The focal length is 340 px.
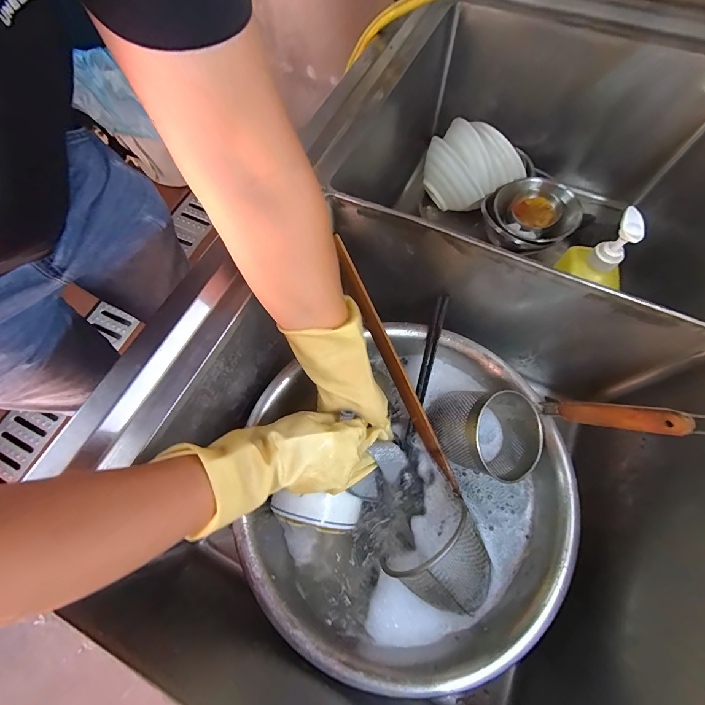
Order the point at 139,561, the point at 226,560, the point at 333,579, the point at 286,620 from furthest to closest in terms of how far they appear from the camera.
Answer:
the point at 226,560, the point at 333,579, the point at 286,620, the point at 139,561

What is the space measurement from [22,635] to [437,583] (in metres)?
0.393

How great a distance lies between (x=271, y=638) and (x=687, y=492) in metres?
0.487

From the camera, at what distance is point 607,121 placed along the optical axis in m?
0.723

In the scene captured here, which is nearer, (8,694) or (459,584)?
(8,694)

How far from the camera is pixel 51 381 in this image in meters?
0.522

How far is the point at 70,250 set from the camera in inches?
18.64

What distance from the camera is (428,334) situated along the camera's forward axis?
1.743ft

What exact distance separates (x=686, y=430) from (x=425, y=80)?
27.31 inches

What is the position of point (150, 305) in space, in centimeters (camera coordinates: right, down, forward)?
(-39.0, -9.1, 66.6)

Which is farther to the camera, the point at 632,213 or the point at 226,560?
the point at 226,560

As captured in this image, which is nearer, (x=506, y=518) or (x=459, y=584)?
(x=459, y=584)

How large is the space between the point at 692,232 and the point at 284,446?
0.871 m

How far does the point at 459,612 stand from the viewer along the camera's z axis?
16.70 inches

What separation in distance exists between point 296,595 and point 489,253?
48.9cm

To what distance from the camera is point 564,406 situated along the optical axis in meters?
0.442

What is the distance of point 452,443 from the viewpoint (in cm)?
47.4

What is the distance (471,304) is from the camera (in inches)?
21.17

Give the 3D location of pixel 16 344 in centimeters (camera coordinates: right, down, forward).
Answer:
(-45.1, -1.0, 46.3)

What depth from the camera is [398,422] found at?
53.9 cm

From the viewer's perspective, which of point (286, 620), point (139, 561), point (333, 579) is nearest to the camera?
point (139, 561)

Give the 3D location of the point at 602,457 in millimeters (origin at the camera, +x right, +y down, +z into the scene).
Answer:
(352, 147, 484)

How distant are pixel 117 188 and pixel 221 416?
372mm
